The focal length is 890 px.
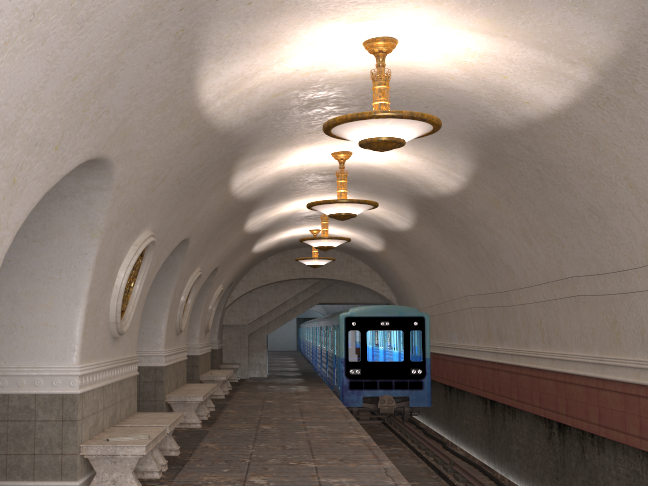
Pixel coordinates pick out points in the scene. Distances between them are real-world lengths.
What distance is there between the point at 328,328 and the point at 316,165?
13429mm

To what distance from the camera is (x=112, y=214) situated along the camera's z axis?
7.77m

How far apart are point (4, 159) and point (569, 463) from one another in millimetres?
9489

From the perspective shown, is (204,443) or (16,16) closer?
(16,16)

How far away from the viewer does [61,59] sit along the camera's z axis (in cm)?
474

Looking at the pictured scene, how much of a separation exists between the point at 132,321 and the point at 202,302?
30.1ft

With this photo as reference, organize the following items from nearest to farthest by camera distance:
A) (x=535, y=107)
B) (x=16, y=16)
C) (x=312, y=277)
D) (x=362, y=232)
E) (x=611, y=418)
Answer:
(x=16, y=16), (x=535, y=107), (x=611, y=418), (x=362, y=232), (x=312, y=277)

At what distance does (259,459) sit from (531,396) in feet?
16.0

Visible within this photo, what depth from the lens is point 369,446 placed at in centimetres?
1182

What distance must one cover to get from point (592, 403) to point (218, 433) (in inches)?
212

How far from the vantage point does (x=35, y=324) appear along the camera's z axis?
313 inches

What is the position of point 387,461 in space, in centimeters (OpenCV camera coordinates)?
(74, 257, 1050)

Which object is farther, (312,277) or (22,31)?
(312,277)

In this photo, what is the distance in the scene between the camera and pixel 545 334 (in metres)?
12.7

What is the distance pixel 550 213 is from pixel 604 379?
201cm

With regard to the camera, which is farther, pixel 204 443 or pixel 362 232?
pixel 362 232

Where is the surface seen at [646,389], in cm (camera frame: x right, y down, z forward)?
(329, 150, 935)

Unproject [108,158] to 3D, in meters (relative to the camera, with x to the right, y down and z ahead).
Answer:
(-1.66, -0.65, 6.72)

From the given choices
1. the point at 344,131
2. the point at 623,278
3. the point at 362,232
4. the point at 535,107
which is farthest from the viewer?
the point at 362,232

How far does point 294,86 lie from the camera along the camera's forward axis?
860cm

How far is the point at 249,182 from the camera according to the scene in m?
12.7

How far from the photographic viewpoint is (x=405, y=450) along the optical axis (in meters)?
19.9

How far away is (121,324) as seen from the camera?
960cm
